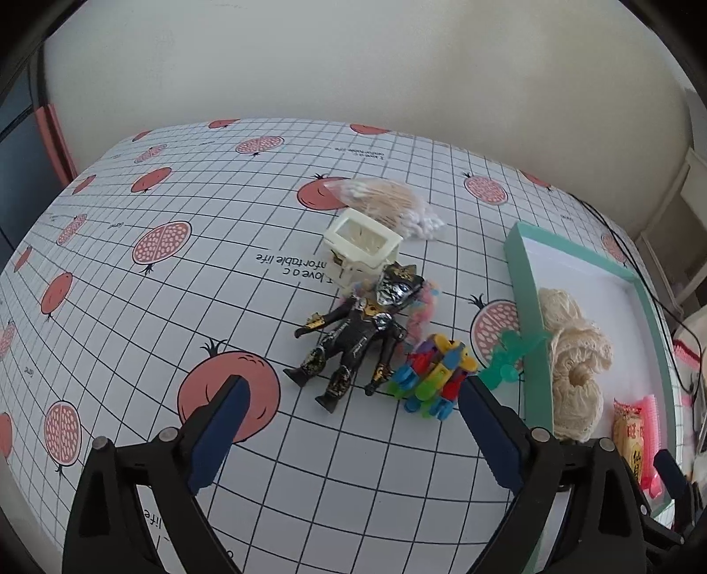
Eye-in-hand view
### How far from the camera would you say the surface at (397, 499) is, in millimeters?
122 mm

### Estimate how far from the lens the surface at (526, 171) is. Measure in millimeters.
393 mm

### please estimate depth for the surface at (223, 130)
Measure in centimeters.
37.8 cm

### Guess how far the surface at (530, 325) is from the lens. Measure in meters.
0.168 m

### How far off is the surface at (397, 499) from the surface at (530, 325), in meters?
0.149 m

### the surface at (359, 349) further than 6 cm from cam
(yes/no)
yes

